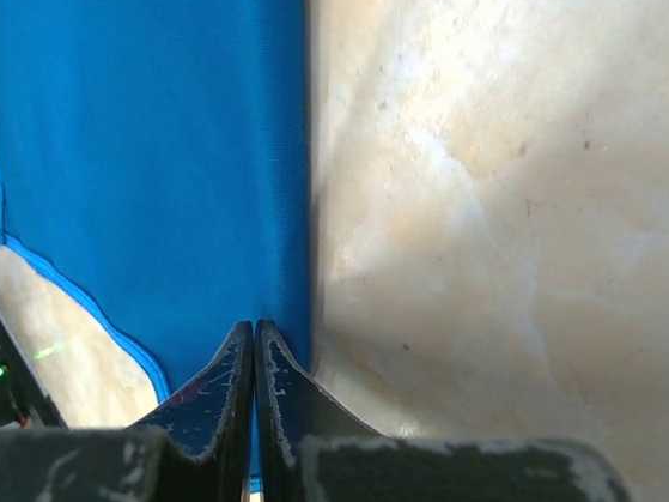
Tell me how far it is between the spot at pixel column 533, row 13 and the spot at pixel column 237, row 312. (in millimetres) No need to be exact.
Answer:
about 106 mm
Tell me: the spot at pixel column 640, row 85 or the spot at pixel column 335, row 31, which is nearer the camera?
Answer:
the spot at pixel column 640, row 85
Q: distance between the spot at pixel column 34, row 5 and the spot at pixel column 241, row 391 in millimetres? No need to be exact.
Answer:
about 175 mm
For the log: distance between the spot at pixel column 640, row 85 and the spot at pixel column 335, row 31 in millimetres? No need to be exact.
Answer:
about 55 mm
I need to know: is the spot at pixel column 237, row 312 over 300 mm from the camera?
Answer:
no
